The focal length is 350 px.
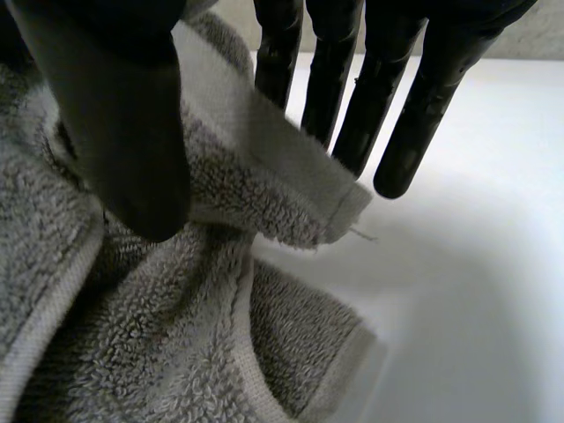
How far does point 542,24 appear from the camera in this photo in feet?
1.610

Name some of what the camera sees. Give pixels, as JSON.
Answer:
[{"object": "towel", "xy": [176, 352]}]

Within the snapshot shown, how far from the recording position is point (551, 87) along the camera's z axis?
1.257 feet

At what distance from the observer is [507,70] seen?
0.462 metres

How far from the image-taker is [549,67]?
462 mm

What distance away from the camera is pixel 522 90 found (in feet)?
1.245
